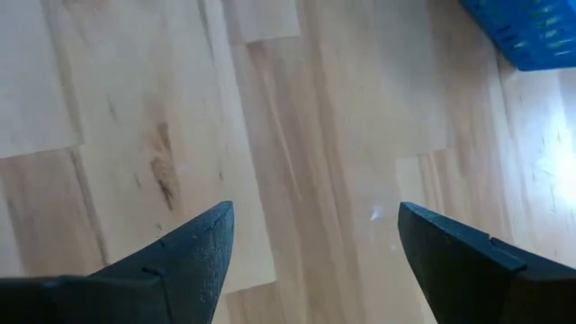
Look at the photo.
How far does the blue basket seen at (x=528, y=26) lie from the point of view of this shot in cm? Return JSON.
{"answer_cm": 16.7}

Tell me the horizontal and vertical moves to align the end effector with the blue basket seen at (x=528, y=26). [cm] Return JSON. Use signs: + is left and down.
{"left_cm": -12.5, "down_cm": -7.1}

